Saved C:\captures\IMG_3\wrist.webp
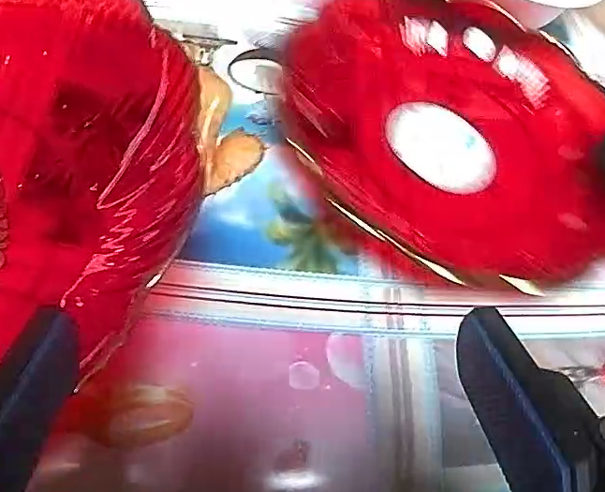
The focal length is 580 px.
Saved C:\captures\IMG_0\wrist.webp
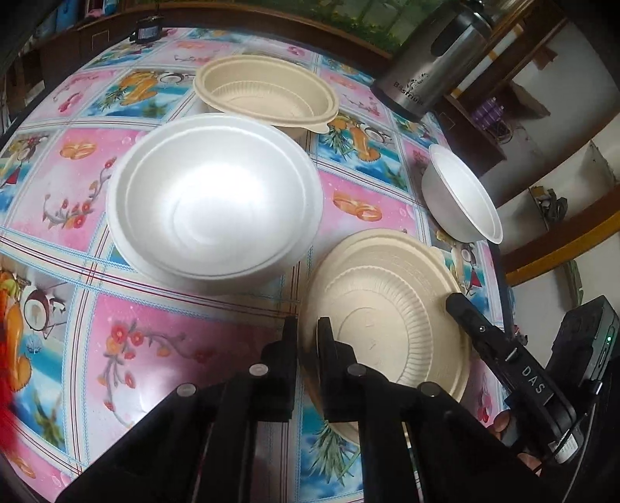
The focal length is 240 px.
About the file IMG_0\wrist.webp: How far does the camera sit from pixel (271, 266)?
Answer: 11.7 cm.
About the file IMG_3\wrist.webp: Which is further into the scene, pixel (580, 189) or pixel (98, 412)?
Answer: Pixel (580, 189).
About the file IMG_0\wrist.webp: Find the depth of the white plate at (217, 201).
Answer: 15.9 cm.
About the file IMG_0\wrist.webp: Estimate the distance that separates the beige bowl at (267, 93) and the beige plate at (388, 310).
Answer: 26.9 cm.
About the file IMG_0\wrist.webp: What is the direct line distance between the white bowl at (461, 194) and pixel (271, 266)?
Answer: 31.6 cm.
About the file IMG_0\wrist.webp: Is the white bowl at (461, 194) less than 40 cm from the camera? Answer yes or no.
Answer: Yes.
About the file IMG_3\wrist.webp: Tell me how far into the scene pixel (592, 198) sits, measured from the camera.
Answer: 22.6 cm.
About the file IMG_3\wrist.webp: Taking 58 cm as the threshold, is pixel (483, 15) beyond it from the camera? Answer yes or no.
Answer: No.
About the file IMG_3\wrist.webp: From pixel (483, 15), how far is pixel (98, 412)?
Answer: 23.2 cm.
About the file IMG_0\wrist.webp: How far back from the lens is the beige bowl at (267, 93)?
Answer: 23.1 cm.
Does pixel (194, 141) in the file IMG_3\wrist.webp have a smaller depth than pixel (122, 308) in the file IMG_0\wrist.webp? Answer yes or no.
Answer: No.
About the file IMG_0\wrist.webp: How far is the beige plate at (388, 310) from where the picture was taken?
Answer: 17.4 cm.
